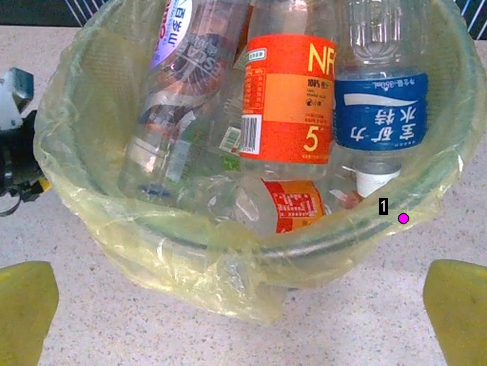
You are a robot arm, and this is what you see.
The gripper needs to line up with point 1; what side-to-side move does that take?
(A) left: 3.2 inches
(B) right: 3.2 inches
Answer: B
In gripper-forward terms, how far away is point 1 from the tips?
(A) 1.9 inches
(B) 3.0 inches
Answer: B
